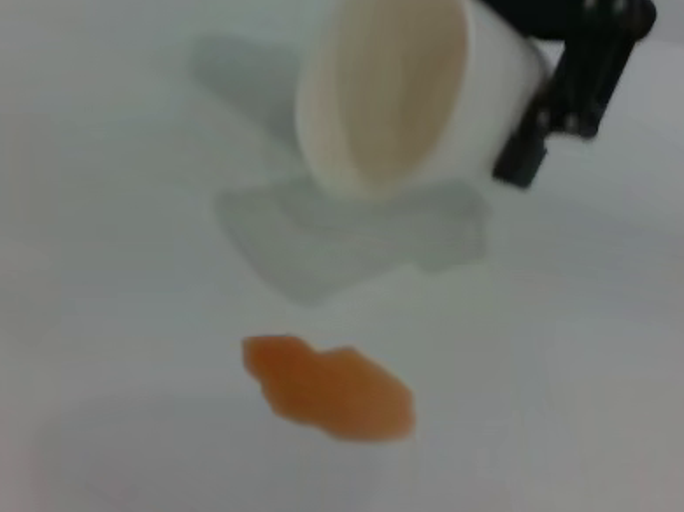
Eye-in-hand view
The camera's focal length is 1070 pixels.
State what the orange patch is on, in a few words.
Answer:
On a pale, whitish surface
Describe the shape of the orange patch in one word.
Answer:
Irregular
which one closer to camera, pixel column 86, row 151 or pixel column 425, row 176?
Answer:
Pixel column 425, row 176.
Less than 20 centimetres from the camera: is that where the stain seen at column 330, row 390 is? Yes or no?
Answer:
No.
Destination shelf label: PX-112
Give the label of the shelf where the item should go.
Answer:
The item should go to the shelf labelled PX-112.
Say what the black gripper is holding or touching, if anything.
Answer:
The gripper is holding a white cup.
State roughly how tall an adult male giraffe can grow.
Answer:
An adult male giraffe can grow to about 5.5 metres tall.
